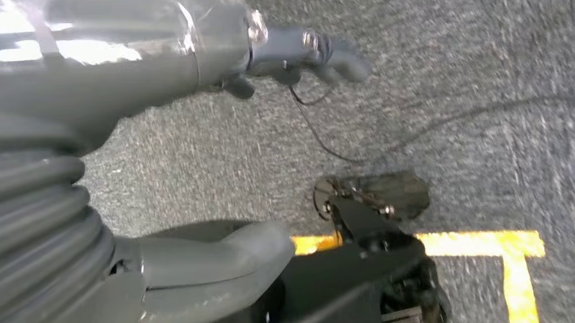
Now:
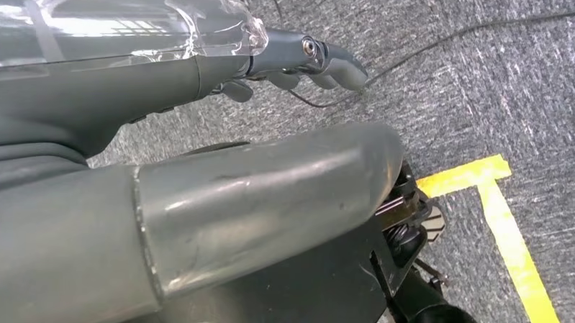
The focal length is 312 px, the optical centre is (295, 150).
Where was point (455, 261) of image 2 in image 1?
[460, 322]
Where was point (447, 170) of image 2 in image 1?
[475, 232]
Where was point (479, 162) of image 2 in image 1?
[512, 234]
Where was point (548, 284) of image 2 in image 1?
out of view
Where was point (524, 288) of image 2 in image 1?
out of view
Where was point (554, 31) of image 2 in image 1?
out of view
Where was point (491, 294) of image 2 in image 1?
out of view
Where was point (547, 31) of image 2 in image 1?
out of view
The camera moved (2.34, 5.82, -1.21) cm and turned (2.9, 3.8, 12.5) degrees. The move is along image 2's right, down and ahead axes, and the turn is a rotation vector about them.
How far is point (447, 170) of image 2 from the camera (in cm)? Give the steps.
Match in image 1: (475, 232)
Lens distortion: small
Without the rotation = (475, 232) rotated by (-2.9, -3.8, -12.5) degrees = (465, 208)
Shift in y = 208 - 170 = 38 px
Pixels from centre = 208 - 150 = 58 px
Depth = (focal length · move down - pixels from centre · move ahead) / shift = (312 · 5.82 - 58 · (-1.21)) / 38 = (1815.84 - (-70.18)) / 38 = 1886.02 / 38 = 49.6 cm
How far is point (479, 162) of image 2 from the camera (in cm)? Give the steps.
Match in image 1: (512, 234)
Lens distortion: small
Without the rotation = (512, 234) rotated by (-2.9, -3.8, -12.5) degrees = (499, 201)
Shift in y = 201 - 162 = 39 px
Pixels from centre = 201 - 150 = 51 px
Depth = (focal length · move down - pixels from centre · move ahead) / shift = (312 · 5.82 - 51 · (-1.21)) / 39 = (1815.84 - (-61.71)) / 39 = 1877.55 / 39 = 48.1 cm
